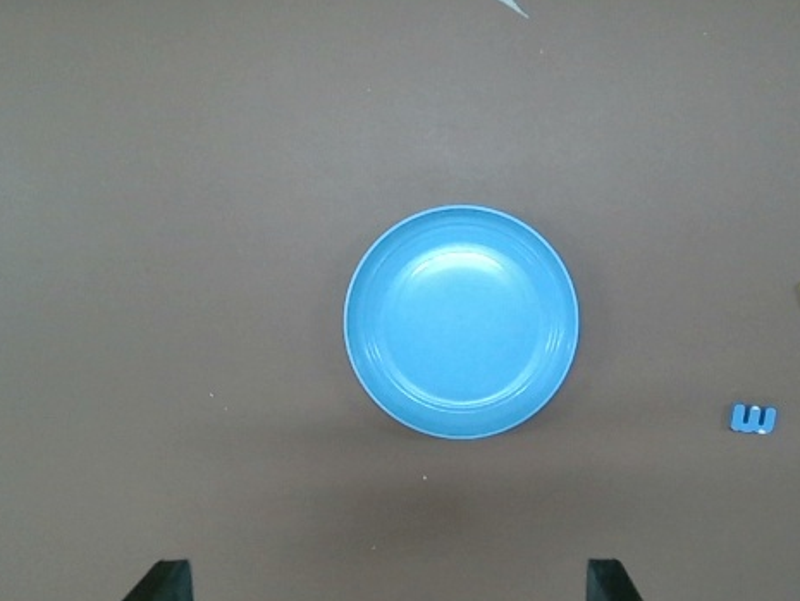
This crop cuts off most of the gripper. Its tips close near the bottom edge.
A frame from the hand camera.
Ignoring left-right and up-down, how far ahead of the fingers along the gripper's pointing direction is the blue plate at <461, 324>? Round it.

17 in

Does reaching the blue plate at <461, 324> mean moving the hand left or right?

right

